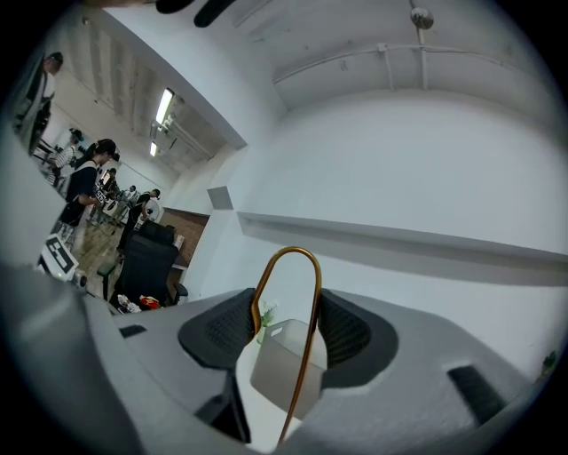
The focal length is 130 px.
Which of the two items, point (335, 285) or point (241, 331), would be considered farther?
point (335, 285)

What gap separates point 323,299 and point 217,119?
1535 mm

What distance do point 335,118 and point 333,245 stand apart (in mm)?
1160

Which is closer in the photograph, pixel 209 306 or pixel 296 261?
pixel 209 306

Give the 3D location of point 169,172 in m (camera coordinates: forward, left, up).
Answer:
(4.371, 4.856, 2.185)

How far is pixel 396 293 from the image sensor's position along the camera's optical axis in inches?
19.32

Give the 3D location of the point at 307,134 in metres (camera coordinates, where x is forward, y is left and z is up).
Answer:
(1.100, -0.210, 0.839)

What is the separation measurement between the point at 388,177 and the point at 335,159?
0.35 m

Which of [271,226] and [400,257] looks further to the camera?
[271,226]

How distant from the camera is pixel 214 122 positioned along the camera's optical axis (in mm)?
1028

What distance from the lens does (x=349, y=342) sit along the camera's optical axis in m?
0.06

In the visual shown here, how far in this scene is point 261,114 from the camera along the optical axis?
127.6 cm

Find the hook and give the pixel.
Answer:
[315,295]

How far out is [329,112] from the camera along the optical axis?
1.11 m

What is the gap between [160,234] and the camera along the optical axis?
3.499 ft

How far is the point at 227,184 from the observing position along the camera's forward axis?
102.6 cm

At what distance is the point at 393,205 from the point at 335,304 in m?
0.65

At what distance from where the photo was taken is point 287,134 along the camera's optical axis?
4.190ft
